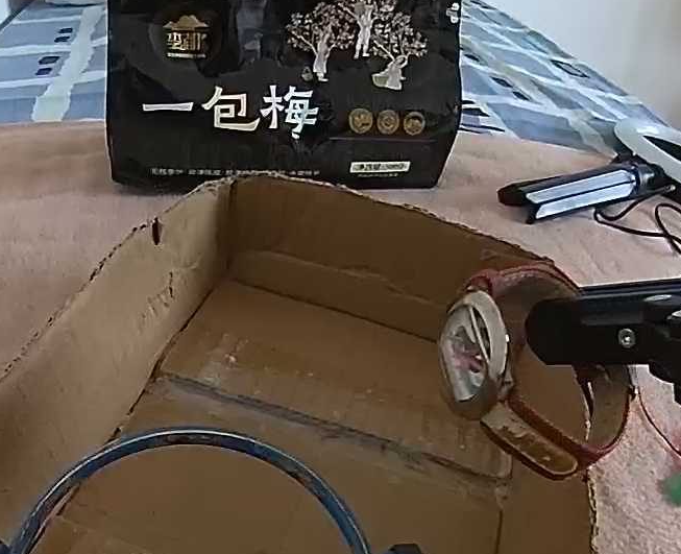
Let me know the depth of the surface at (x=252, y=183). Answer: 29.7 centimeters
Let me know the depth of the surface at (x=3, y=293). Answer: 29.0 centimeters
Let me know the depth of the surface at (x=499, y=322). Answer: 15.7 centimeters
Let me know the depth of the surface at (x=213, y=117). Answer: 37.8 centimeters
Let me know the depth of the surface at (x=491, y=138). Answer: 56.6 centimeters
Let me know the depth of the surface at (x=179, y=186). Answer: 39.8 centimeters
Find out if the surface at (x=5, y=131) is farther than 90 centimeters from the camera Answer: No
